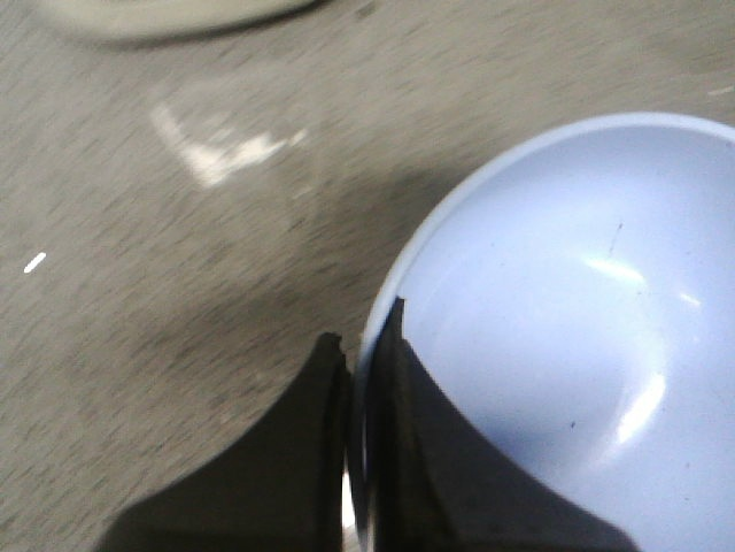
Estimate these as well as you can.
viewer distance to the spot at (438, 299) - 160 mm.
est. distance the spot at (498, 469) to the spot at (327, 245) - 187 mm.
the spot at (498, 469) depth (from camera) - 75 mm.
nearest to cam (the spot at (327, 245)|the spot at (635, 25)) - The spot at (327, 245).
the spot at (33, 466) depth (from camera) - 227 mm.
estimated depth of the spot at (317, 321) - 247 mm.
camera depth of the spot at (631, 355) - 171 mm.
